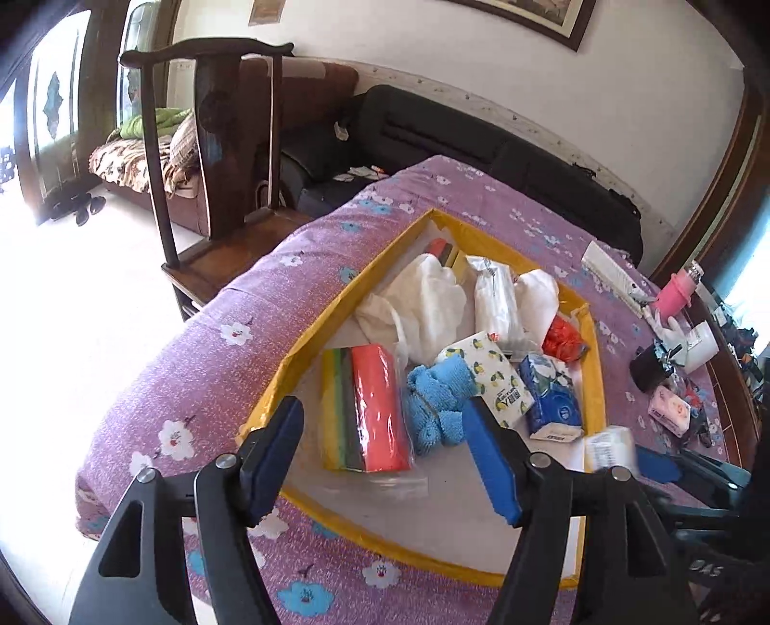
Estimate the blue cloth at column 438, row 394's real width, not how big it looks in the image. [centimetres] About 4.1 centimetres across.
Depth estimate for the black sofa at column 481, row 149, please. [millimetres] It's 1304 millimetres away.
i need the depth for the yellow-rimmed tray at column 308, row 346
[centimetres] The depth is 16.7 centimetres.
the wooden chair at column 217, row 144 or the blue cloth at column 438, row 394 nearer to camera The blue cloth is closer to the camera.
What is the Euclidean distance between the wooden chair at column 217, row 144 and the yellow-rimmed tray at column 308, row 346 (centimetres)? Approximately 63.8 centimetres.
